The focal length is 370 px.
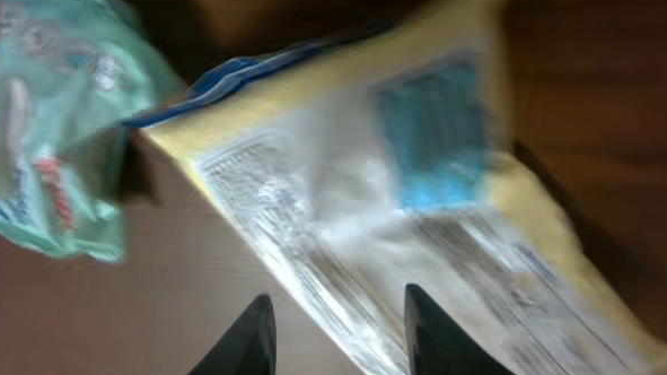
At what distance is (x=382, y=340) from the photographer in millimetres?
169

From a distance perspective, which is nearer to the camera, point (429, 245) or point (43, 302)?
point (429, 245)

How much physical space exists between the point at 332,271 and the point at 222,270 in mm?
67

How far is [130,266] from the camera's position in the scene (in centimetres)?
19.3

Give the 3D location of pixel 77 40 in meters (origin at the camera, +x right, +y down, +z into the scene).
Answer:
(-0.087, -0.050, 0.121)

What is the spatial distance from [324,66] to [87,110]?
0.085m

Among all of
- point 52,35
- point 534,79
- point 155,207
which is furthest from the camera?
point 155,207

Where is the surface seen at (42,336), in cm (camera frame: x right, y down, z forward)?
(-17.4, 8.8, 21.4)

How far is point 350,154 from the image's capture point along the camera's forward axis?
0.139 meters

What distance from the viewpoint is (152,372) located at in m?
0.220

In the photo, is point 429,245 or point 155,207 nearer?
point 429,245

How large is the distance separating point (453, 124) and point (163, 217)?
14.2 centimetres

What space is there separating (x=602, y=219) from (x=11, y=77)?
0.814ft

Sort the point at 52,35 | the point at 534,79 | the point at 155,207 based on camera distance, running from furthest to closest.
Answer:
the point at 155,207 → the point at 534,79 → the point at 52,35

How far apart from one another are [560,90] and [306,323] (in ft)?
0.541

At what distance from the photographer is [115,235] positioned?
0.163 m

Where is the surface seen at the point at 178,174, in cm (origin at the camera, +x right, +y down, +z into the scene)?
(-7.4, -0.6, 17.2)

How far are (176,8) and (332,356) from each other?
0.624ft

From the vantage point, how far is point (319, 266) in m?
0.155

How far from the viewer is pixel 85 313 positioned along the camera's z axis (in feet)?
0.676

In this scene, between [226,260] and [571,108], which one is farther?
[226,260]

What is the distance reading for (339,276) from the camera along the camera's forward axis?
0.517ft

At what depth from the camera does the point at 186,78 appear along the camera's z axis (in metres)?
0.156
